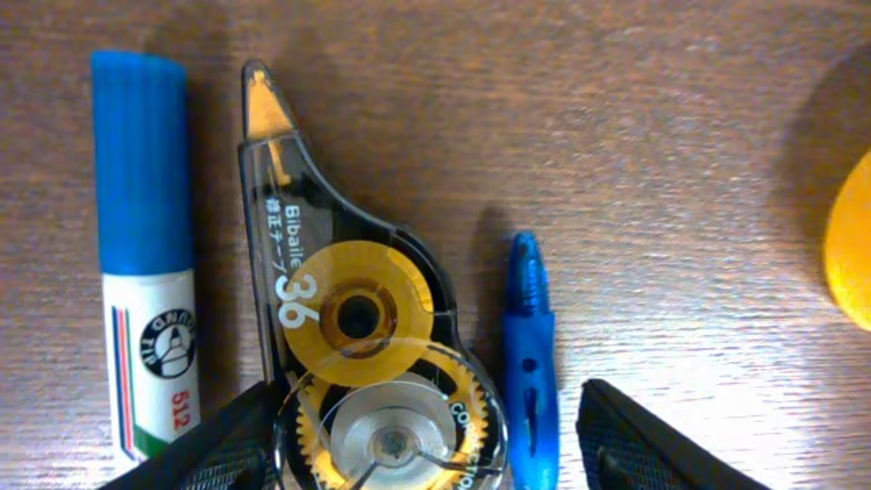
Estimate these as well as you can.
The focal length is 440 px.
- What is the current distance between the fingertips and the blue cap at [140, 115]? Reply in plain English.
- About 79 mm.
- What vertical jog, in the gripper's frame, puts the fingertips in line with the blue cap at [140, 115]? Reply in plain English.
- The gripper should go 59 mm up.
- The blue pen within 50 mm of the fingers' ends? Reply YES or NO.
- YES
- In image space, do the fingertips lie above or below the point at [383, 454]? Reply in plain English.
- The fingertips appear above the point at [383, 454] in the photo.
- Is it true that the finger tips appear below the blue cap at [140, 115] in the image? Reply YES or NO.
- YES.
